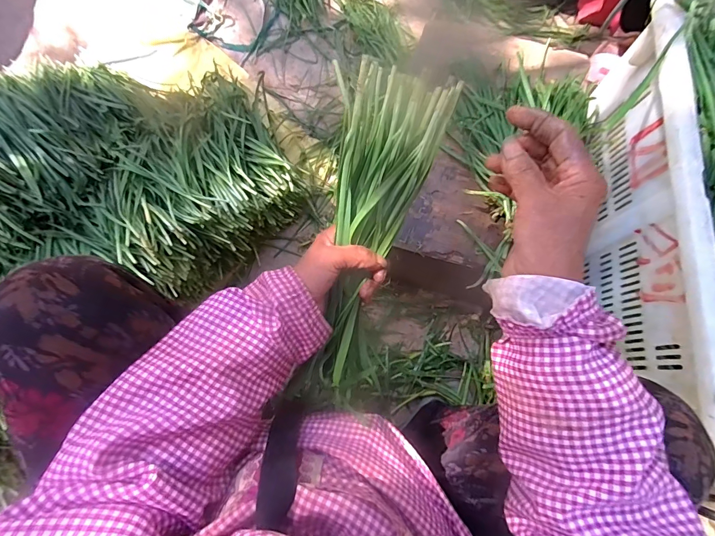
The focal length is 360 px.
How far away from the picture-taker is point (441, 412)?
592 millimetres

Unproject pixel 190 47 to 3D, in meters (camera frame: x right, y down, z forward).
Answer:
(-0.406, -0.534, 0.875)

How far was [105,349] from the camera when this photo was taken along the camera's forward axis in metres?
0.281

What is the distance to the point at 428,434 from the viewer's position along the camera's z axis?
0.577 m

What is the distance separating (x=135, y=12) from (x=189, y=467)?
1122mm

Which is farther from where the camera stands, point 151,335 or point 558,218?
point 151,335

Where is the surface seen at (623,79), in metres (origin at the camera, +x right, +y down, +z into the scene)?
(0.407, -0.288, 0.552)

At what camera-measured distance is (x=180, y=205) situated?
0.578m

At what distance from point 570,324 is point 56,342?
1.182 feet

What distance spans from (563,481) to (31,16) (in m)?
1.441

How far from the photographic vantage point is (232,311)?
31.9cm

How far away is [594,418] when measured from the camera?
0.233 metres

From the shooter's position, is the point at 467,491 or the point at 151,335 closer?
the point at 151,335

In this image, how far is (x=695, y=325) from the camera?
37.1 cm

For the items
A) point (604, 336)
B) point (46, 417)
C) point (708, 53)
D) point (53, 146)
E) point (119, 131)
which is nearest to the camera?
point (604, 336)

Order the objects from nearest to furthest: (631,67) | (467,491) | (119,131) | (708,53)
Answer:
(467,491)
(708,53)
(631,67)
(119,131)

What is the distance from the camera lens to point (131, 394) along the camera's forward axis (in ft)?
0.916

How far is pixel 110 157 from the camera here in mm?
652

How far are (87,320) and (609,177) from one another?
67.2 centimetres

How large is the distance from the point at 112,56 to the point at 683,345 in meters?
1.202

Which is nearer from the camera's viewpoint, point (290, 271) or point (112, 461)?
point (112, 461)

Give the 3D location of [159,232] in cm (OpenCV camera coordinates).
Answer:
(-30.0, -5.3, 54.6)

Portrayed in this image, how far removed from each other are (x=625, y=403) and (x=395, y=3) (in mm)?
1064
